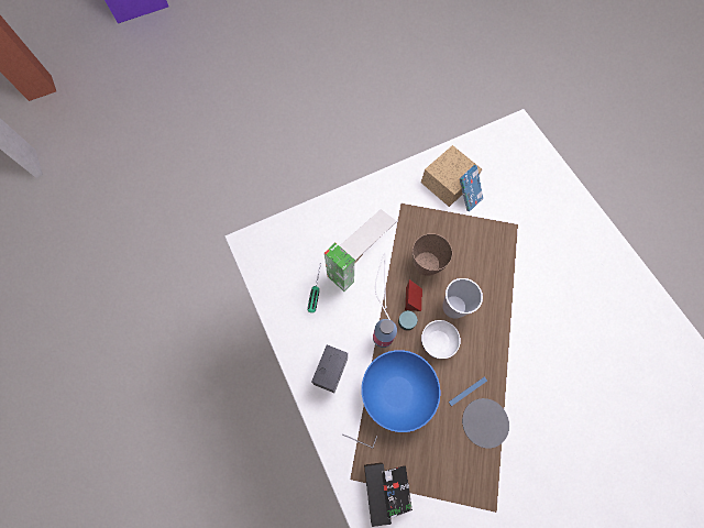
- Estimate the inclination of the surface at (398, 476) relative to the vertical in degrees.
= 43
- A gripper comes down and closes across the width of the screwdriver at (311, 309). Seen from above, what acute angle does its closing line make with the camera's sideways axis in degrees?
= 8
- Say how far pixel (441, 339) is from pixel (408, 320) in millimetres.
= 92
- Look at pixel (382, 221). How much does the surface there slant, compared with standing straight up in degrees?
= 77
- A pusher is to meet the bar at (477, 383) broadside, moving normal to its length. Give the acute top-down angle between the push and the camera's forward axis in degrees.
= 33
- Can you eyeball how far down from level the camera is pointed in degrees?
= 69
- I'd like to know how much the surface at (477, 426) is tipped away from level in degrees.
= 0
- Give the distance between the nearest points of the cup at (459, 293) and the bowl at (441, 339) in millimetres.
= 19
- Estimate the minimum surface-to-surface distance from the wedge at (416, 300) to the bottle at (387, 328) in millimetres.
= 62
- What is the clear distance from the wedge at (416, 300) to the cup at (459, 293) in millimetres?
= 51
